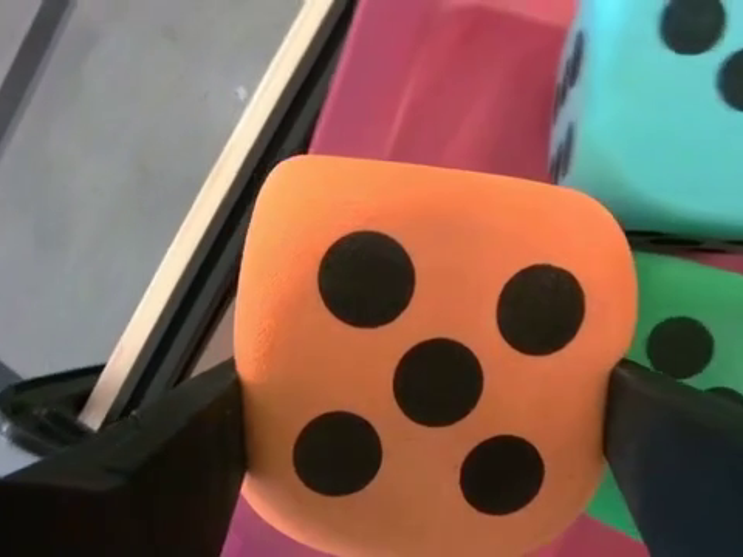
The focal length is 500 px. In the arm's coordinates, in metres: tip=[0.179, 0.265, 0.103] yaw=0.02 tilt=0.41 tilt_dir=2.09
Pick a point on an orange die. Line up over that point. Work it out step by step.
Orange die: at (423, 379)
Where the gripper would land: (428, 370)
Error right in the image ≈ 0.001 m
Error up in the image ≈ 0.001 m
Image right, in the arm's axes = (cos(yaw), sin(yaw)) = (cos(0.02), sin(0.02)) = (1.000, 0.020)
Image up, in the arm's axes = (-sin(yaw), cos(yaw)) = (-0.020, 1.000)
Move = error right · image right + error up · image up = 0.001 · (1.000, 0.020) + 0.001 · (-0.020, 1.000) = (0.001, 0.001) m
Target = tip + move = (0.179, 0.265) + (0.001, 0.001) = (0.180, 0.266) m
Distance to move = √(0.001² + 0.001²) = 0.001 m
Lined up to begin with (within 0.02 m)? 0.001 < 0.02, so yes
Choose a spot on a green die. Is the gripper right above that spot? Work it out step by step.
Green die: at (720, 364)
Where the gripper would land: (428, 370)
Error right in the image ≈ 0.073 m
Error up in the image ≈ -0.002 m
Image right, in the arm's axes = (cos(yaw), sin(yaw)) = (cos(0.02), sin(0.02)) = (1.000, 0.020)
Image up, in the arm's axes = (-sin(yaw), cos(yaw)) = (-0.020, 1.000)
Move = error right · image right + error up · image up = 0.073 · (1.000, 0.020) + (-0.002) · (-0.020, 1.000) = (0.073, -0.001) m
Target = tip + move = (0.179, 0.265) + (0.073, -0.001) = (0.252, 0.264) m
Distance to move = √(0.073² + (-0.001)²) = 0.073 m
Lined up (within 0.02 m)? 0.073 ≥ 0.02, so no
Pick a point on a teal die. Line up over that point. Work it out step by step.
Teal die: at (712, 115)
Where the gripper would land: (428, 370)
Error right in the image ≈ 0.071 m
Error up in the image ≈ 0.063 m
Image right, in the arm's axes = (cos(yaw), sin(yaw)) = (cos(0.02), sin(0.02)) = (1.000, 0.020)
Image up, in the arm's axes = (-sin(yaw), cos(yaw)) = (-0.020, 1.000)
Move = error right · image right + error up · image up = 0.071 · (1.000, 0.020) + 0.063 · (-0.020, 1.000) = (0.070, 0.064) m
Target = tip + move = (0.179, 0.265) + (0.070, 0.064) = (0.249, 0.329) m
Distance to move = √(0.070² + 0.064²) = 0.095 m
Lined up to begin with (within 0.02 m)? 0.095 ≥ 0.02, so no
